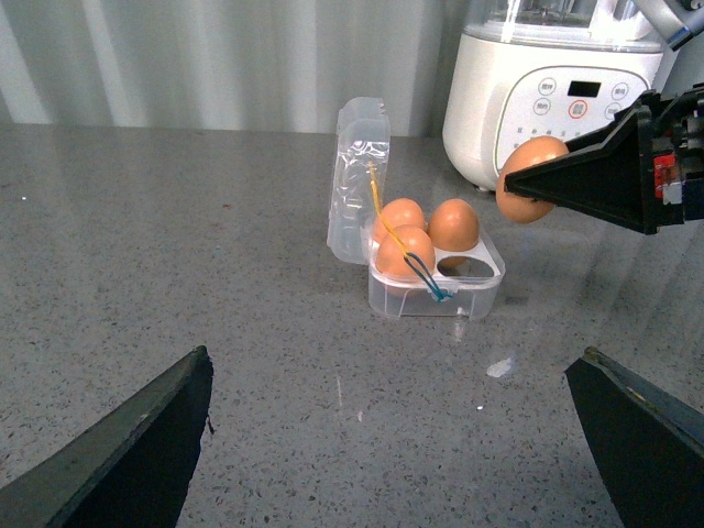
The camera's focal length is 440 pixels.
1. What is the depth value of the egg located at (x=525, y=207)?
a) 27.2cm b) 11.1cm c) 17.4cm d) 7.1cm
a
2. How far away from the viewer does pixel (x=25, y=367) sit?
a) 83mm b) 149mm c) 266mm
c
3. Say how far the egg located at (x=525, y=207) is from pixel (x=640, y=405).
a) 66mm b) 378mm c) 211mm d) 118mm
c
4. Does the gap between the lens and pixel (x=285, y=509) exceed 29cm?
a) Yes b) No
b
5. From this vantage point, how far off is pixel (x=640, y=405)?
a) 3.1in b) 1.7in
a
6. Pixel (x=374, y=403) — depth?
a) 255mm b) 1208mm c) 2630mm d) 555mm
a
